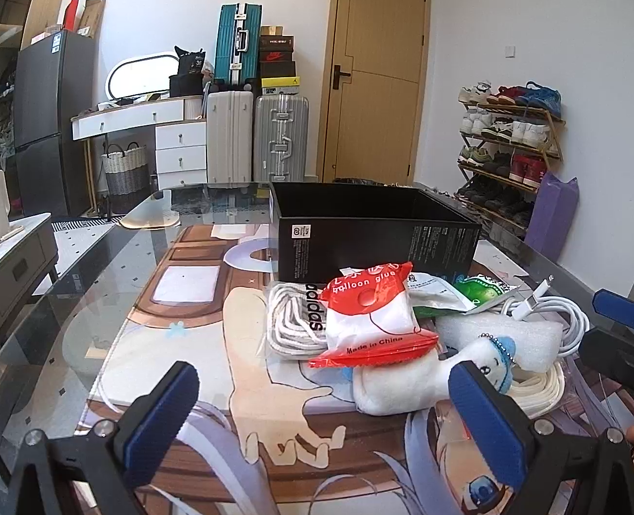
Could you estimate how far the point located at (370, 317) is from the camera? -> about 0.15 meters
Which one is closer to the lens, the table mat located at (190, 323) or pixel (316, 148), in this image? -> the table mat located at (190, 323)
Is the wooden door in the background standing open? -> No, the wooden door is closed.
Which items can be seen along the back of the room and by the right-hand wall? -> There are a dark refrigerator, a white desk with drawers, a mirror, a woven basket, several suitcases, stacked boxes, a wooden door, a shoe rack and a purple bag.
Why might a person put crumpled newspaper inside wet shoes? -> The newspaper absorbs moisture and helps the shoes keep their shape while they dry.
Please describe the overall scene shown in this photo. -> The photo shows an indoor room viewed from just above a table with an illustrated covering, with dark and blue gripper parts at the edges. An open black box stands on the table behind a pile of small items, including a red and white packet, bundled white cords and a plush object. In the background are furniture, luggage, a door and a rack of shoes.
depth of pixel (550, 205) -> about 1.10 meters
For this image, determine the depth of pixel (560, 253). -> about 1.26 meters
